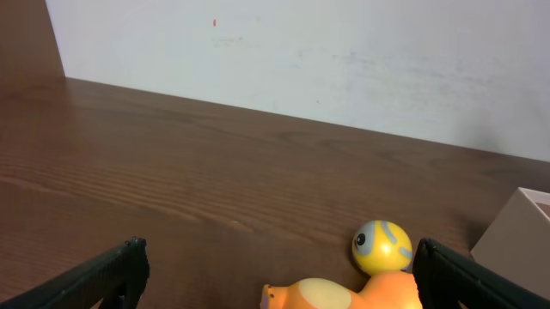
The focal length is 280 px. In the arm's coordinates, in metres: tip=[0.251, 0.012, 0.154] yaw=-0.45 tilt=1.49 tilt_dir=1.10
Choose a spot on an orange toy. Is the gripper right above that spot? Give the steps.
Orange toy: at (390, 292)
Spot straight below the gripper: below the picture
Offset right in the picture ≈ 0.106 m
Offset up in the picture ≈ 0.064 m
Picture right, in the arm's axes = (cos(yaw), sin(yaw)) = (cos(-0.45), sin(-0.45)) = (0.900, -0.435)
Picture up, in the arm's axes = (-sin(yaw), cos(yaw)) = (0.435, 0.900)
Move = offset right × picture right + offset up × picture up = 0.106 × (0.900, -0.435) + 0.064 × (0.435, 0.900) = (0.123, 0.011) m
New position = tip + move = (0.251, 0.012) + (0.123, 0.011) = (0.374, 0.023) m
Distance to move = √(0.123² + 0.011²) = 0.123 m
Lined up (within 0.02 m)? 0.123 ≥ 0.02, so no
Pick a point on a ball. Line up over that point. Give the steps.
Ball: at (381, 244)
Spot straight below the gripper: below the picture
Offset right in the picture ≈ 0.118 m
Offset up in the picture ≈ 0.118 m
Picture right, in the arm's axes = (cos(yaw), sin(yaw)) = (cos(-0.45), sin(-0.45)) = (0.900, -0.435)
Picture up, in the arm's axes = (-sin(yaw), cos(yaw)) = (0.435, 0.900)
Move = offset right × picture right + offset up × picture up = 0.118 × (0.900, -0.435) + 0.118 × (0.435, 0.900) = (0.158, 0.055) m
New position = tip + move = (0.251, 0.012) + (0.158, 0.055) = (0.409, 0.067) m
Distance to move = √(0.158² + 0.055²) = 0.167 m
Lined up before the move (within 0.02 m)? 0.167 ≥ 0.02, so no
